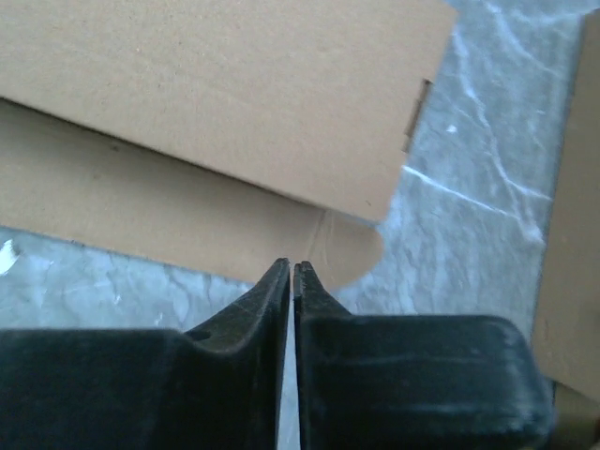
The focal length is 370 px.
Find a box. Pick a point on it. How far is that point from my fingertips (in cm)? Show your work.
Where the fingertips would meet: at (299, 264), depth ≈ 14.9 cm
Box: at (288, 97), depth ≈ 12.9 cm
Ahead = object depth − fingertip depth = 12.9 − 14.9 = -2.0 cm
Right of the fingertips ≈ -0.3 cm
Down from the fingertips ≈ -6.0 cm
Distance = √(ahead² + right² + down²) = √((-2.0)² + (-0.3)² + (-6.0)²) = 6.3 cm
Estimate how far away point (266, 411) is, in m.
0.093
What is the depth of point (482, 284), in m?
0.257
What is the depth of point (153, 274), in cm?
17.5
